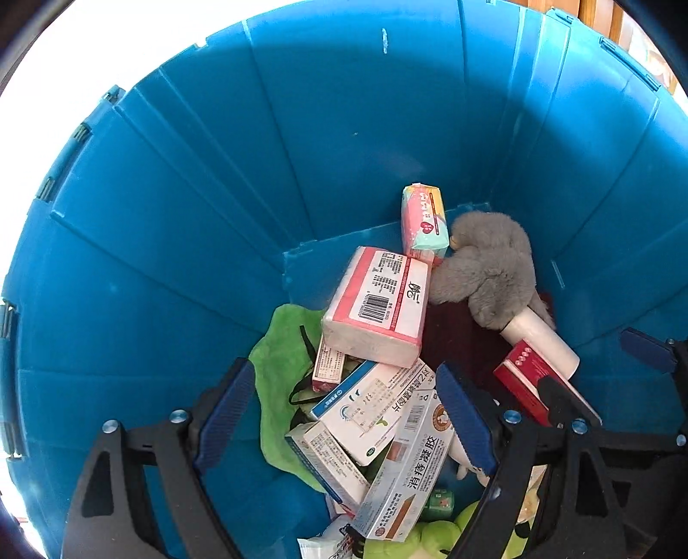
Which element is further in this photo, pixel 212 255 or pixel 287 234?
pixel 287 234

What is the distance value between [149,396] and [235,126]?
19.7 cm

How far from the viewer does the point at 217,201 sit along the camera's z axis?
0.672ft

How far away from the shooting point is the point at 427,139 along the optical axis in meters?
0.209

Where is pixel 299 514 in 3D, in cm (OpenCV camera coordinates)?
(-4.0, 20.7, 17.7)

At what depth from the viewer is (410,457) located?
0.179m

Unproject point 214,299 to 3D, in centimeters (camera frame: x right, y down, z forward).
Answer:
(-10.0, 0.6, 18.9)

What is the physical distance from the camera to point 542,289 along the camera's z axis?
23.5 cm

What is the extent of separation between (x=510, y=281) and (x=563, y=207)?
94mm

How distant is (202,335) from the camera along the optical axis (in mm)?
168

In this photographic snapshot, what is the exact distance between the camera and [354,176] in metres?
0.243

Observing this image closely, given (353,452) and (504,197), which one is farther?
(504,197)

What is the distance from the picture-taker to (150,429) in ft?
0.205

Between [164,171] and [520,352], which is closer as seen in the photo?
[164,171]

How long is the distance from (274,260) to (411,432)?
23.1 centimetres

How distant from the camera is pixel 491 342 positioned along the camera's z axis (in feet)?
0.751

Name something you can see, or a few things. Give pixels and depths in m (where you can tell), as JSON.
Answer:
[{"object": "small pastel tissue pack", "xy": [424, 224], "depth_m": 0.234}, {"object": "green cloth", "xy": [280, 361]}, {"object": "pink-and-white tissue pack", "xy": [379, 305]}, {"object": "deep blue bin", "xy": [181, 224]}]

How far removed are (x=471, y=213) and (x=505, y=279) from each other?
0.080m
